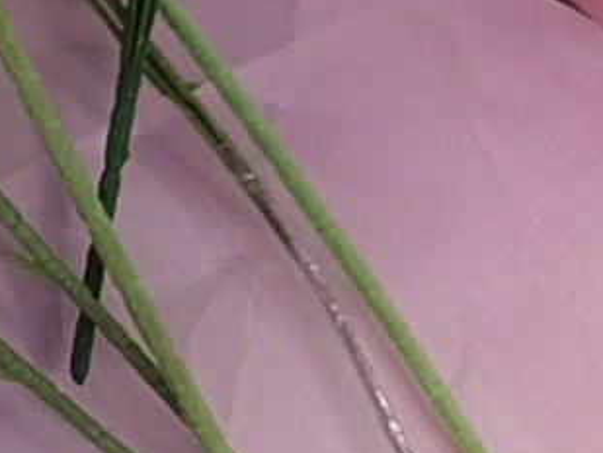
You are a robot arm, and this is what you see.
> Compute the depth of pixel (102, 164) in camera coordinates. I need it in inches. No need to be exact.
Around 7 inches.
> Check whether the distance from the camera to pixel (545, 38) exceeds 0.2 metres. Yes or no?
yes
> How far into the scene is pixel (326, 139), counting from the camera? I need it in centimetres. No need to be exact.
Maybe 23 centimetres.
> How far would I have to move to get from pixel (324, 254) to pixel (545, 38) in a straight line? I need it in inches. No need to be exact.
I get 7 inches.
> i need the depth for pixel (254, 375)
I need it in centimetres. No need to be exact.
It's about 19 centimetres away.
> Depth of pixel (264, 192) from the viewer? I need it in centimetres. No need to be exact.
It's roughly 21 centimetres from the lens.
